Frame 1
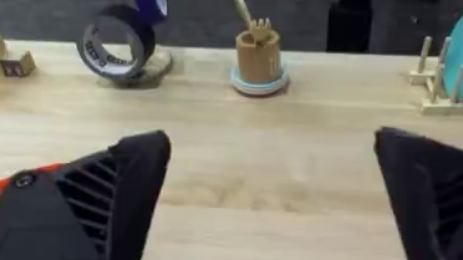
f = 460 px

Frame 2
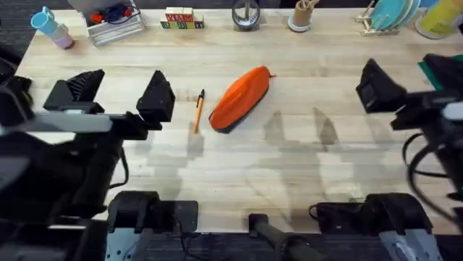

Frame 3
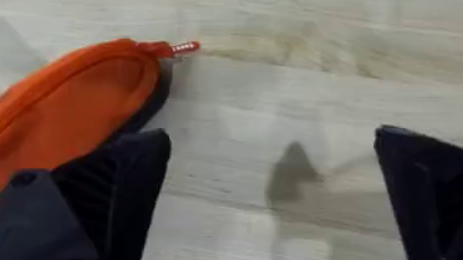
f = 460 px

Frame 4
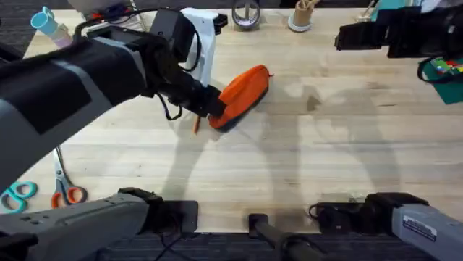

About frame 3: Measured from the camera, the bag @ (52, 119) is 38.9 centimeters away.
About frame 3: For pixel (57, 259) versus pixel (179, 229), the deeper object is pixel (179, 229).
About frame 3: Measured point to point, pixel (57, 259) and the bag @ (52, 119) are 29.5 centimeters apart.
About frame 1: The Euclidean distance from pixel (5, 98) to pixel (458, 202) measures 65.3 centimeters.
